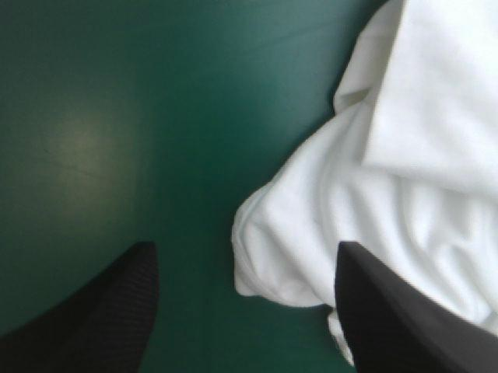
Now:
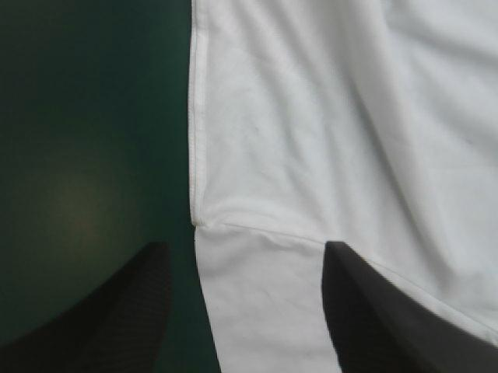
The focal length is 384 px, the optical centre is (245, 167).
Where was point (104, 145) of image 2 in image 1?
[131, 150]
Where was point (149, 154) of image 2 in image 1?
[187, 173]
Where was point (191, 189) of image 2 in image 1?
[234, 231]
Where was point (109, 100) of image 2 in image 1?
[149, 90]
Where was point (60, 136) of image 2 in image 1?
[73, 125]
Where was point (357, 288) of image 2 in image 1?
on the gripper
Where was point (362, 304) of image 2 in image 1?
on the gripper
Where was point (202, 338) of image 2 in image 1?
out of view
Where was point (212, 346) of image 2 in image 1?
out of view
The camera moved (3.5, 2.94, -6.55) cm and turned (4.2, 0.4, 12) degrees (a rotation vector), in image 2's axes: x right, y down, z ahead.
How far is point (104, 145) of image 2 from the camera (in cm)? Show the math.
In image 1: (131, 150)
Lens distortion: small
Without the rotation = (131, 150) rotated by (-4.2, -0.4, -12) degrees = (130, 202)
Shift in y = 202 − 145 = 57 px
Pixels from centre = 202 − 167 = 35 px
Depth = (focal length × move down − pixels from centre × move ahead) / shift = (384 × 2.94 − 35 × (-6.55)) / 57 = (1128.96 − (-229.25)) / 57 = 1358.21 / 57 = 23.8 cm
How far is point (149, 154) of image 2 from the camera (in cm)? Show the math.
In image 1: (187, 173)
Lens distortion: small
Without the rotation = (187, 173) rotated by (-4.2, -0.4, -12) degrees = (189, 213)
Shift in y = 213 − 154 = 59 px
Pixels from centre = 213 − 167 = 46 px
Depth = (focal length × move down − pixels from centre × move ahead) / shift = (384 × 2.94 − 46 × (-6.55)) / 59 = (1128.96 − (-301.3)) / 59 = 1430.26 / 59 = 24.2 cm
